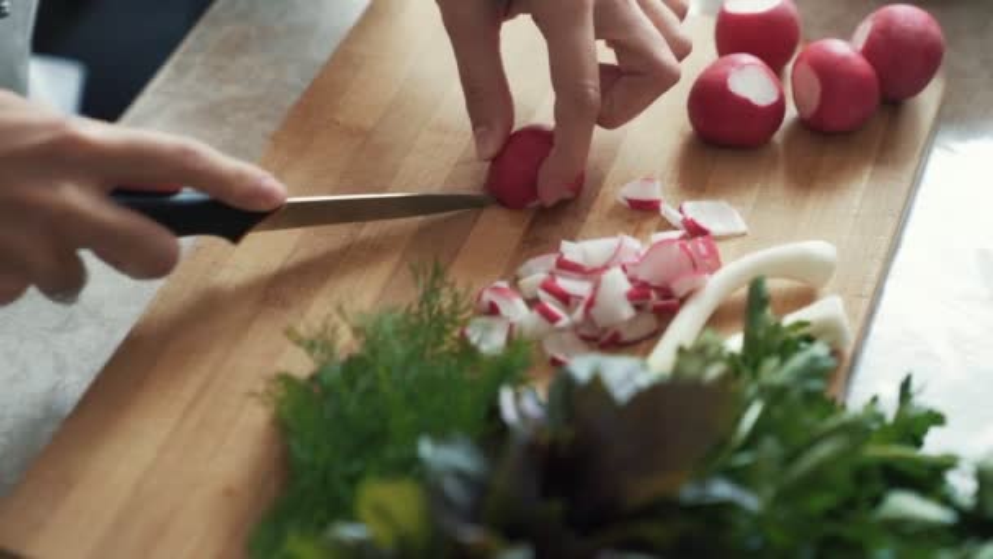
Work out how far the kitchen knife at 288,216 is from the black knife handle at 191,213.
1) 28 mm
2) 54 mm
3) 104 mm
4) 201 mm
2

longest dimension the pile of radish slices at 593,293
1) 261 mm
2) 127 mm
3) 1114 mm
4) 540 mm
2

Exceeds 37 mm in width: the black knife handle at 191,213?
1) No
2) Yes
1

